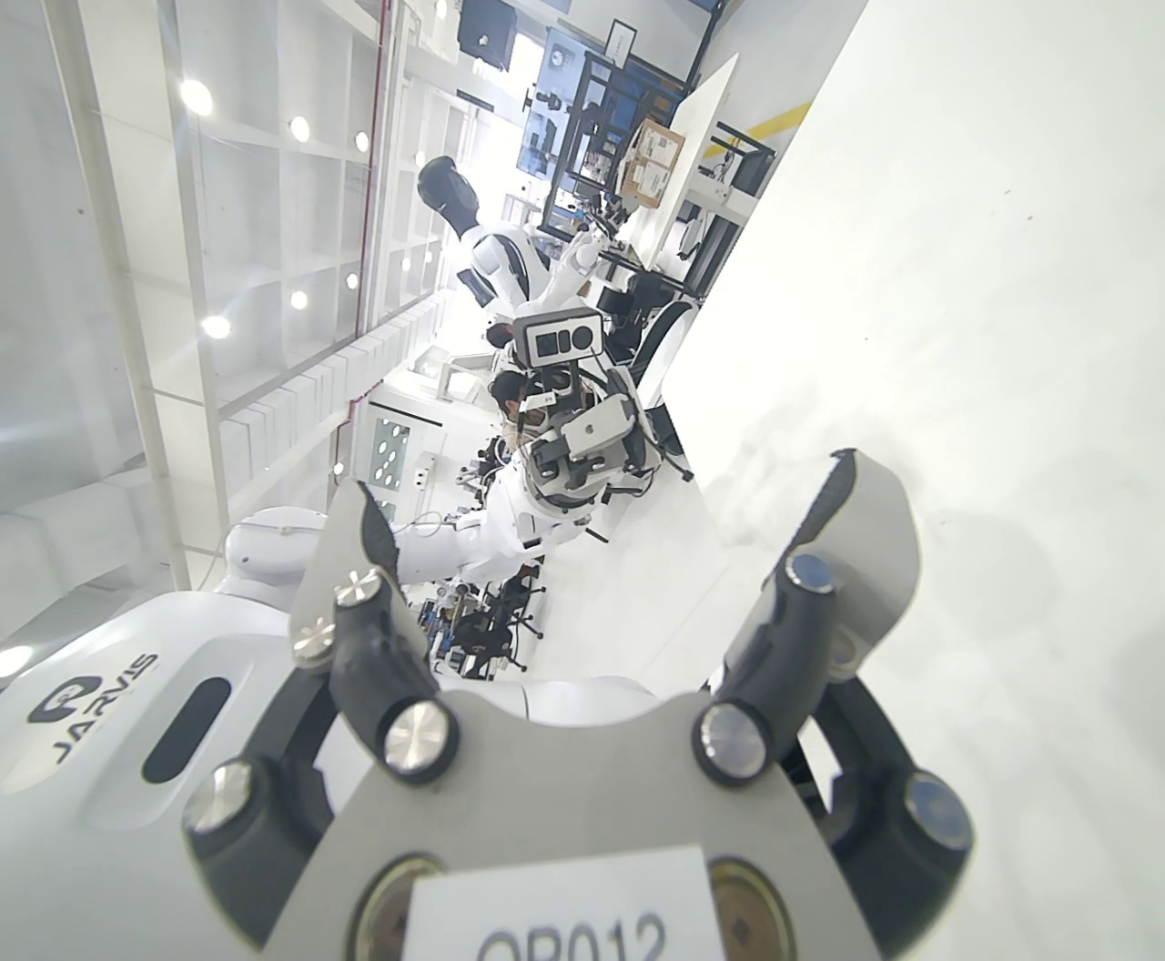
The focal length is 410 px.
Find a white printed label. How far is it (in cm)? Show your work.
Pixel: (644, 905)
Edges: (410, 903), (713, 903)
Span in the image = 713 - 410 = 303 px
True span ≈ 3.5 cm
Depth = focal length · true span / span in the image = 410 · 3.5 / 303 = 4.7 cm
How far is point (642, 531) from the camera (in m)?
2.352
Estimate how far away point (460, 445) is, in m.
4.649
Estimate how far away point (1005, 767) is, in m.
0.153
